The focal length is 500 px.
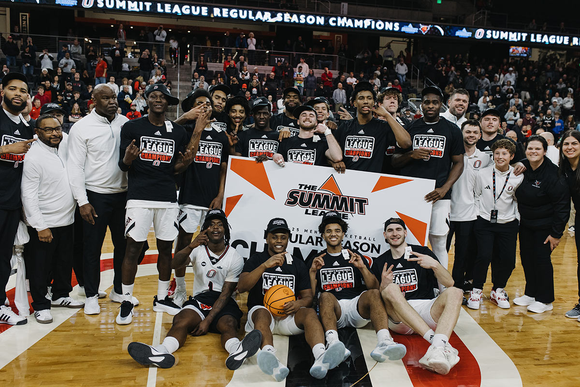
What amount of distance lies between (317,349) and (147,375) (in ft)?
4.46

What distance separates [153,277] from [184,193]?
1616mm

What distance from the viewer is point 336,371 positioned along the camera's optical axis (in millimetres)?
4070

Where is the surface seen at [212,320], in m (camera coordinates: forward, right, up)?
(4.59, -0.71, -1.16)

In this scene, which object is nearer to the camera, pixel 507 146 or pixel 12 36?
pixel 507 146

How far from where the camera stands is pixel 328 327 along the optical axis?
13.9 ft

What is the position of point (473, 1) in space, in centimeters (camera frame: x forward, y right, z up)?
(2864, 1051, 1096)

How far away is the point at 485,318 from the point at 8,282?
5.48 metres

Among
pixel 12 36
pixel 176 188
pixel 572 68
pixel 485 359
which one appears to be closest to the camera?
pixel 485 359

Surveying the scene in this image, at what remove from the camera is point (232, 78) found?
1650 centimetres

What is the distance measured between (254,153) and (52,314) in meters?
2.72

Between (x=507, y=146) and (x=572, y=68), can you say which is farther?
(x=572, y=68)

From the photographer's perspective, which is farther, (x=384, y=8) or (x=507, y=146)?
(x=384, y=8)

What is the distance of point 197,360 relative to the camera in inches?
165

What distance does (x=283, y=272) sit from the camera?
4.65 meters

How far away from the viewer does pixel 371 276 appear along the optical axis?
4.66 m

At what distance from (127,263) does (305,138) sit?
2331 millimetres

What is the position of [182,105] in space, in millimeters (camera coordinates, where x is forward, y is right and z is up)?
(5781, -1241, 1012)

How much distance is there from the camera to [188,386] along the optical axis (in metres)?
3.76

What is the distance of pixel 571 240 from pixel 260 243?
6903mm

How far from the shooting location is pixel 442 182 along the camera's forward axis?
5.41 meters

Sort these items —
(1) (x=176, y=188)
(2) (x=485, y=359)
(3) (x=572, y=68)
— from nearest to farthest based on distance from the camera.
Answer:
(2) (x=485, y=359) < (1) (x=176, y=188) < (3) (x=572, y=68)

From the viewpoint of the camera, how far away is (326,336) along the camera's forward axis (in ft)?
13.7
